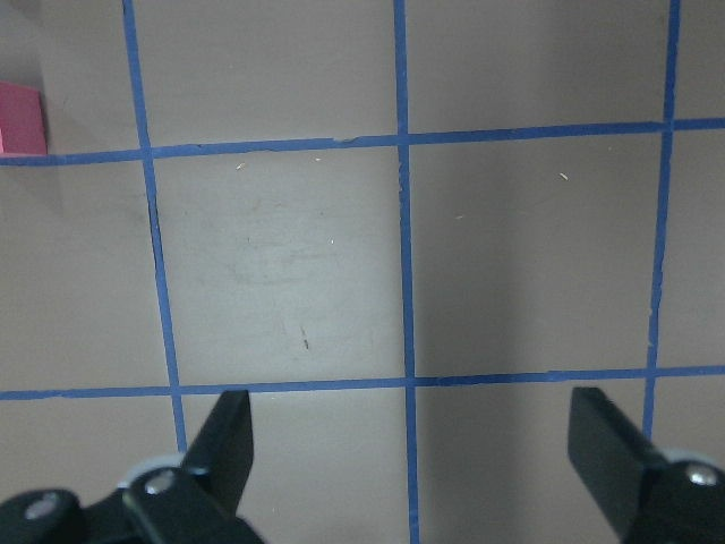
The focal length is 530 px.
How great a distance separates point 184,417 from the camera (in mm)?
526

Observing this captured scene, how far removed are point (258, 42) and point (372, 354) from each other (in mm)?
306

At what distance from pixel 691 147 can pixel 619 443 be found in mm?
470

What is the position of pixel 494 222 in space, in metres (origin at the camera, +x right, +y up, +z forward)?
(0.121, 0.048, 0.493)

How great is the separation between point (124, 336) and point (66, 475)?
163 mm

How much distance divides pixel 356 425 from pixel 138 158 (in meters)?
0.330

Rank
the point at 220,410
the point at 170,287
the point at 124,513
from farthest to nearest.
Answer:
the point at 170,287 > the point at 220,410 > the point at 124,513

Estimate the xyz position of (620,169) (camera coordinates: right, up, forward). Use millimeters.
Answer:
(236, 97, 486)

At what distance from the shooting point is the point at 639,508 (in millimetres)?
105

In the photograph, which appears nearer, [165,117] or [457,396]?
[165,117]

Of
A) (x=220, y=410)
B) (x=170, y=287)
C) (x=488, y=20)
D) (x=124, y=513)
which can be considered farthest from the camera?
(x=170, y=287)

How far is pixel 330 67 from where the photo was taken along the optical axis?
47.3cm

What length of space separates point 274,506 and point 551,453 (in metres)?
0.284

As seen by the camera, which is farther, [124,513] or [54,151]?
[54,151]

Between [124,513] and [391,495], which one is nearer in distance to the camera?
[124,513]

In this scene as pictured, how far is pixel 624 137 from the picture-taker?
482mm

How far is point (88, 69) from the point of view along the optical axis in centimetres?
47.5

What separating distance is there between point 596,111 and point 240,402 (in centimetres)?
45.9

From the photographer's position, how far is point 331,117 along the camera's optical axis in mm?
480

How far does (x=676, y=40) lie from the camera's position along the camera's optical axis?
47.0 centimetres

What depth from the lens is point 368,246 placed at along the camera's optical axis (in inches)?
19.60

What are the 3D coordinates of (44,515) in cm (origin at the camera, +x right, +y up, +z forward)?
(-5.4, -4.1, 8.9)

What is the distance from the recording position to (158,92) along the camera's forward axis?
478mm
